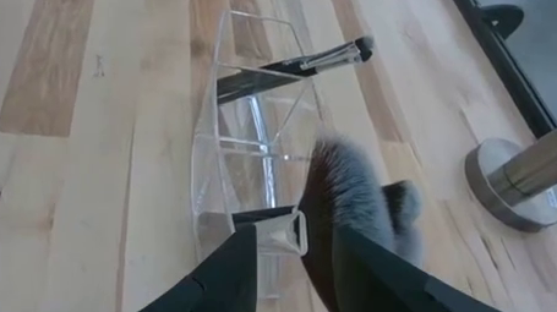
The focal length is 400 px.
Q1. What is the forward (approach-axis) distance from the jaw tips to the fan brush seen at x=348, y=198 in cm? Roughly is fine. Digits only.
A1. 4

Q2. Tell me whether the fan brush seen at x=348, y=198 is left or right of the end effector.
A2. right

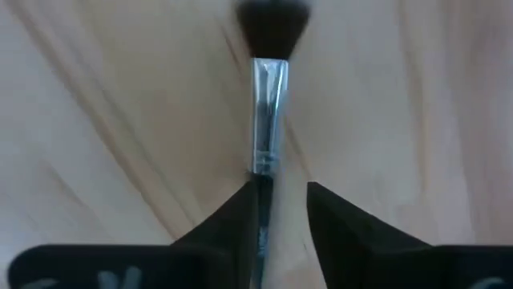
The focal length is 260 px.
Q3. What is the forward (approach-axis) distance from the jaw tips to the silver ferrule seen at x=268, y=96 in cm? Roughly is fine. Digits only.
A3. 1

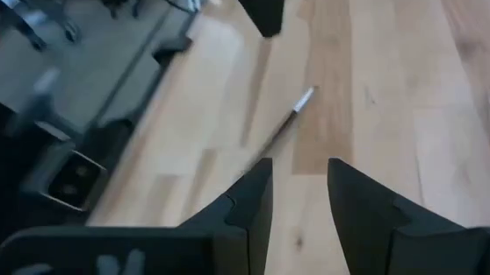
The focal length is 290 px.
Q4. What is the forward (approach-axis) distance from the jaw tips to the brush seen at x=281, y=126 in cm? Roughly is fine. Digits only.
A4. 14

